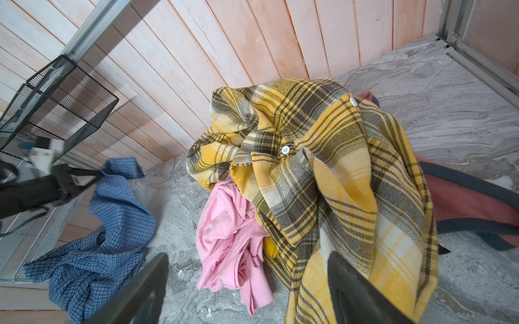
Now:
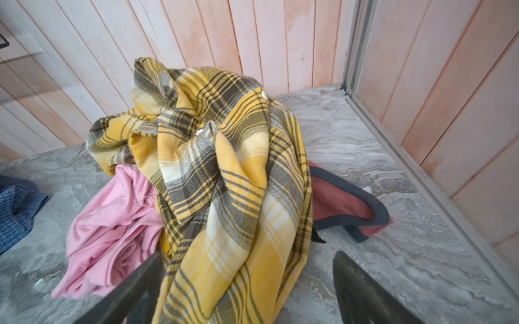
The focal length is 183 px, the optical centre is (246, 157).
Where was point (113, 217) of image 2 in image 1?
[227, 231]
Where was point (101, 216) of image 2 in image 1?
[217, 231]
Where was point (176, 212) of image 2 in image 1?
[287, 236]
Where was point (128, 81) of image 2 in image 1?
[199, 100]
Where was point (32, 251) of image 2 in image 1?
[168, 248]
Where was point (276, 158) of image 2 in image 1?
[383, 175]
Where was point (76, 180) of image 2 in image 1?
[179, 191]
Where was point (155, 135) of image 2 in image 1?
[250, 164]
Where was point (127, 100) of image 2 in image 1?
[201, 117]
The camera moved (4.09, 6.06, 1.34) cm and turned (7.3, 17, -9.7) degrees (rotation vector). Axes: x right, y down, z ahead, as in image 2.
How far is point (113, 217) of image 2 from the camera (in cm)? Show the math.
In image 1: (227, 231)
Lens distortion: small
Corrected for the turn = (227, 231) rotated by (-7.3, -17, 9.7) degrees = (148, 258)
Disparity in y = 258 - 217 = 41 px
Pixels from centre = 258 - 157 = 101 px
Depth = (focal length * move down - pixels from centre * move ahead) / disparity = (183 * 6.06 - 101 * 1.34) / 41 = (1108.98 - 135.34) / 41 = 973.64 / 41 = 23.7 cm
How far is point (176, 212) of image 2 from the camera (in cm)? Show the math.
In image 1: (287, 236)
Lens distortion: small
Corrected for the turn = (287, 236) rotated by (-7.3, -17, 9.7) degrees = (216, 266)
Disparity in y = 266 - 212 = 54 px
Pixels from centre = 266 - 157 = 109 px
Depth = (focal length * move down - pixels from centre * move ahead) / disparity = (183 * 6.06 - 109 * 1.34) / 54 = (1108.98 - 146.06) / 54 = 962.92 / 54 = 17.8 cm
